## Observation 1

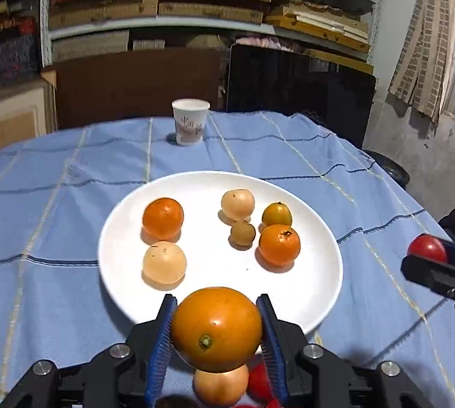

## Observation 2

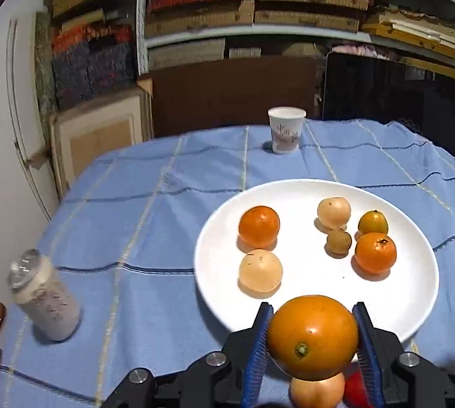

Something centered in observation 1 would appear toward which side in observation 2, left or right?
Right
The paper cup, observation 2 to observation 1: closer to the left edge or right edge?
Left edge
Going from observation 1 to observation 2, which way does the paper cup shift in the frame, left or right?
Right
